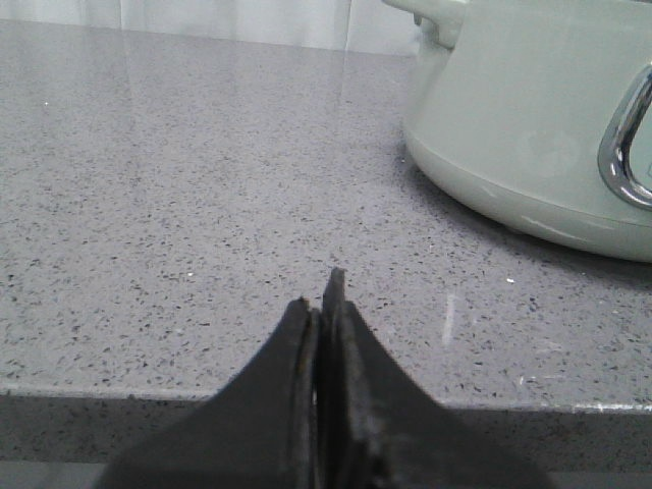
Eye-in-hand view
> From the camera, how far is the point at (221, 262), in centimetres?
24.6 cm
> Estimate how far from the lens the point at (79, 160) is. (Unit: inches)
13.0 in
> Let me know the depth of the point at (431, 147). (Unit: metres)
0.298 m
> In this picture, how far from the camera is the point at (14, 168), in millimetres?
313 mm
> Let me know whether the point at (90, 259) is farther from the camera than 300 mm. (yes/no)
No
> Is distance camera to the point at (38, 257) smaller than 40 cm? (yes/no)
Yes
